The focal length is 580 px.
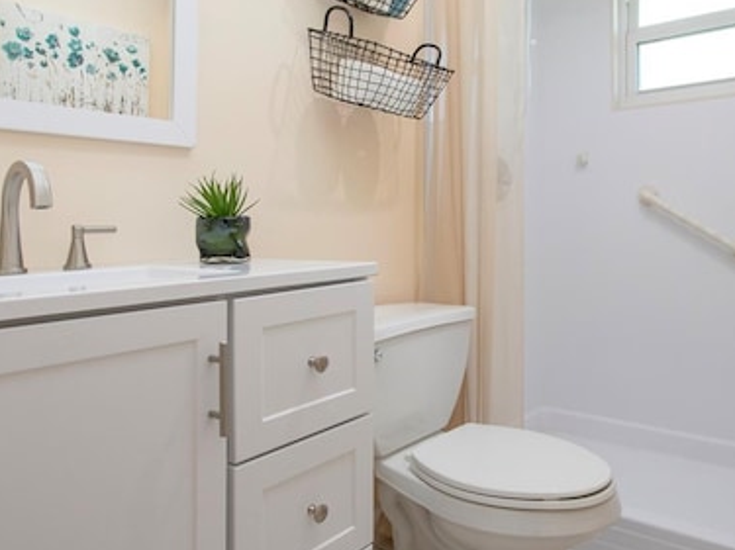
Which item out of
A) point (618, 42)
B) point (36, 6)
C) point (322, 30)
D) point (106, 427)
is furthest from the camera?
point (618, 42)

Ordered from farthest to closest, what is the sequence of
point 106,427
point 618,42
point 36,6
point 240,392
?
1. point 618,42
2. point 36,6
3. point 240,392
4. point 106,427

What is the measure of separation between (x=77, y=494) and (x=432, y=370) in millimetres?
999

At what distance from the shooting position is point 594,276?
99.5 inches

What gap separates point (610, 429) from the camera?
251 cm

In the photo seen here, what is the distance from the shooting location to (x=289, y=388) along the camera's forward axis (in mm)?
979

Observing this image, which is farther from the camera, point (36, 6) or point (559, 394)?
point (559, 394)

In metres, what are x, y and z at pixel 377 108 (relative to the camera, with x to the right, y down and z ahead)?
(0.03, -0.48, 1.63)

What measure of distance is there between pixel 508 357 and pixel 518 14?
1076 millimetres

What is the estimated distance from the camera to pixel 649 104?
2.32 m

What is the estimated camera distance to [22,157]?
1.07 metres

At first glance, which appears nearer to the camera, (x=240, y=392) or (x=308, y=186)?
(x=240, y=392)

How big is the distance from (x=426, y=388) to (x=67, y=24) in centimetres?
117

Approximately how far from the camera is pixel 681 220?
7.46 ft

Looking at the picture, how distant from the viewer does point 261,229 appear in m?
1.48

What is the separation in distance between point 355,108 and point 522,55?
0.57m

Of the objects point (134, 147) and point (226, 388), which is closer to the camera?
point (226, 388)

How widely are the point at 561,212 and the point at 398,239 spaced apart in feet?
3.45

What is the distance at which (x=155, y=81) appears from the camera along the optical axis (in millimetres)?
1243

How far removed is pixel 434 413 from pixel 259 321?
828mm

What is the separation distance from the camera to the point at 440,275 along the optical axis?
1871 millimetres

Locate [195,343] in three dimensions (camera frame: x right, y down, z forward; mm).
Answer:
(-239, 93, 833)

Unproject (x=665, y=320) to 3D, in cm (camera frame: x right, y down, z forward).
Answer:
(122, 18, 235)
